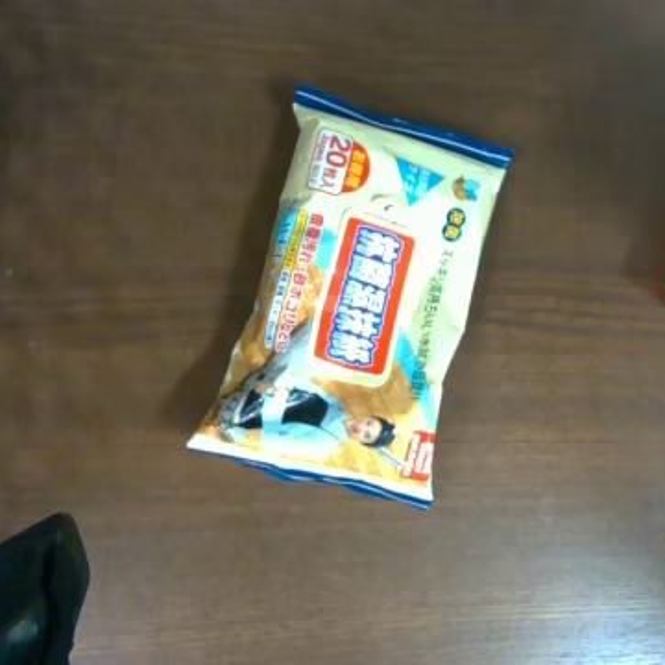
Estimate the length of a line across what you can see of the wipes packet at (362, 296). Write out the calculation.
True size ~ 21.7 cm
Endpoints: (307, 479), (415, 125)
Size in the image = sqrt((415 - 307)**2 + (479 - 125)**2) = 370 px
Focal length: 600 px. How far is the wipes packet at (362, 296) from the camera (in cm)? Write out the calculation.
Depth = focal length * true size / size in the image = 600 * 21.7 / 370 = 35.2 cm
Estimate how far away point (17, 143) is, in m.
0.357
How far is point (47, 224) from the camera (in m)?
0.353
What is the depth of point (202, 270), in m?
0.361
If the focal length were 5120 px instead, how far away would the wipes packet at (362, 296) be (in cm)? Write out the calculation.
Depth = focal length * true size / size in the image = 5120 * 21.7 / 370 = 300.3 cm
